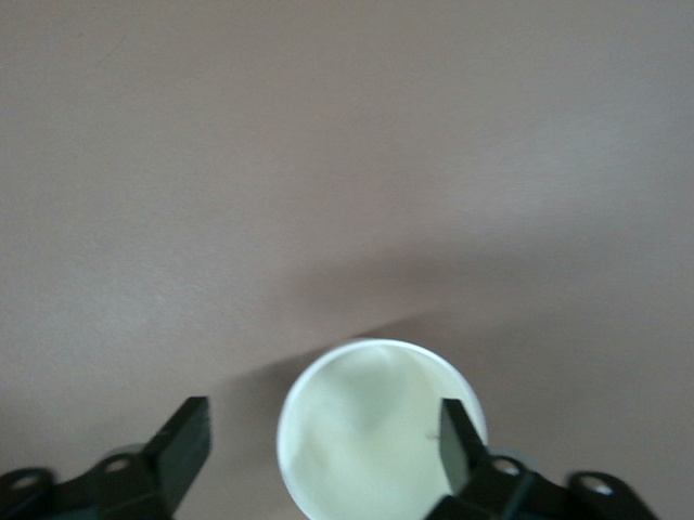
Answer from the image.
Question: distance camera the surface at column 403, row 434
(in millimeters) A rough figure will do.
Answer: 220 mm

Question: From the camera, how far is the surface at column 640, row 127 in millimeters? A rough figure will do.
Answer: 256 mm

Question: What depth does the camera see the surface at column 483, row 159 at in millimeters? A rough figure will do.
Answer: 248 mm

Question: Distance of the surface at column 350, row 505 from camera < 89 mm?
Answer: no

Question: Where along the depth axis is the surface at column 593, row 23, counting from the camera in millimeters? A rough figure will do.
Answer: 258 mm

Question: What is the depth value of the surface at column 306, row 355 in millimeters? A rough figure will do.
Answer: 234 mm

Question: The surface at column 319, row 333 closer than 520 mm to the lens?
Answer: yes

